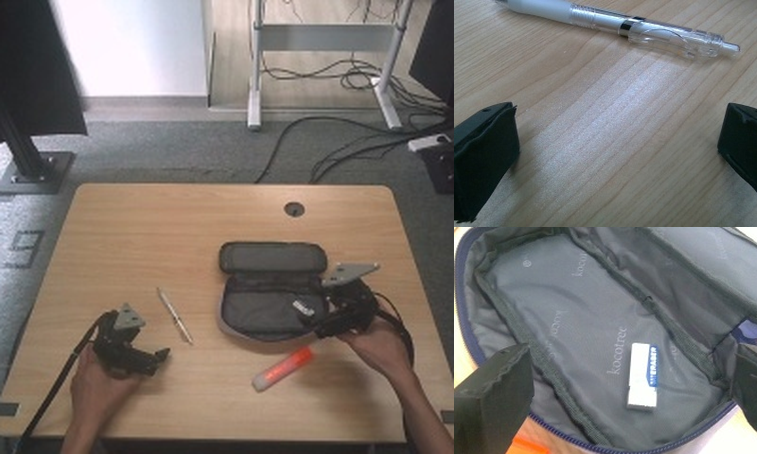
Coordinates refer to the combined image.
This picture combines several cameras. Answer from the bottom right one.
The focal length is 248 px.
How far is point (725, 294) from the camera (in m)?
0.159
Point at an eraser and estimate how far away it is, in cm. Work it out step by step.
Pixel: (643, 374)
Opposite edges: (629, 374), (657, 376)
Apparent size = √((657 − 629)² + (376 − 374)²) = 28 px
True size ≈ 1.8 cm
Depth = focal length × true size / apparent size = 248 × 1.8 / 28 = 15.9 cm
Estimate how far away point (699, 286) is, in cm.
17.2
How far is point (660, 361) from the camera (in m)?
0.174
